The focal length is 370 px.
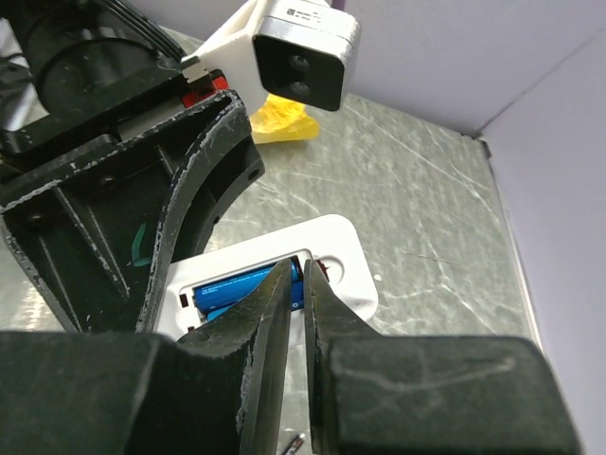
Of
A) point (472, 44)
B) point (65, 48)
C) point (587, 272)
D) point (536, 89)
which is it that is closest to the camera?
point (65, 48)

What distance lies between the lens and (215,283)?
0.153 m

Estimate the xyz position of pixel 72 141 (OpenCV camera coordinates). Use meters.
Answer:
(-0.092, -0.032, 0.143)

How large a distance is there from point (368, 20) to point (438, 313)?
1.461 feet

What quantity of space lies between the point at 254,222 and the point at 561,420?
43.7cm

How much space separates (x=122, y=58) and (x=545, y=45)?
0.686 meters

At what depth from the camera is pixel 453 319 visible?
1.715 ft

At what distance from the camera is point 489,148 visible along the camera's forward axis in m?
0.764

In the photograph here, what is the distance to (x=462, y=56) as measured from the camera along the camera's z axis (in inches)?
24.58

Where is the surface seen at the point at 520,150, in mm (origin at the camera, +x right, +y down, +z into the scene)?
(395, -141, 694)

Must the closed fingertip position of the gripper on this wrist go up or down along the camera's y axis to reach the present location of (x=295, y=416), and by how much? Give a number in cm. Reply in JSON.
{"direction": "down", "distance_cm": 17.8}

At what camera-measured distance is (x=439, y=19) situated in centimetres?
56.4

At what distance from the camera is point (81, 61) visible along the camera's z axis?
0.515ft

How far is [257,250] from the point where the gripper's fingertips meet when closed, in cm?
2.0

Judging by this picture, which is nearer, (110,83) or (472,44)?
(110,83)

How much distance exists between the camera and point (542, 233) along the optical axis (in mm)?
629

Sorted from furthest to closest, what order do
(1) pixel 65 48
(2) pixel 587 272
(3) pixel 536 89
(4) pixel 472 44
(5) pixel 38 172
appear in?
(3) pixel 536 89 → (4) pixel 472 44 → (2) pixel 587 272 → (1) pixel 65 48 → (5) pixel 38 172

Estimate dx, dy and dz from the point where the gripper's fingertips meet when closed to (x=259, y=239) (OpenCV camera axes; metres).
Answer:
(-0.016, -0.013, 0.009)

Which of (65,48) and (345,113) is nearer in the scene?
(65,48)

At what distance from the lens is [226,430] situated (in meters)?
0.068

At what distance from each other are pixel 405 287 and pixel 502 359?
49.8 centimetres

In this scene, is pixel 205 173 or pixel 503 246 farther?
pixel 503 246

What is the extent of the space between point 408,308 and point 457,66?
1.412 ft

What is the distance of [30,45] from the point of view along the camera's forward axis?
0.538 feet

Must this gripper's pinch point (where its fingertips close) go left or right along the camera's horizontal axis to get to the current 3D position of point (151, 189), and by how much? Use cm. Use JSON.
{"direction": "left", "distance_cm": 5.9}

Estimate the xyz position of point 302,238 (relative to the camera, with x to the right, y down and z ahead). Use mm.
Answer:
(-3, 5, 155)

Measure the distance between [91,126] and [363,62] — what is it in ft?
1.868
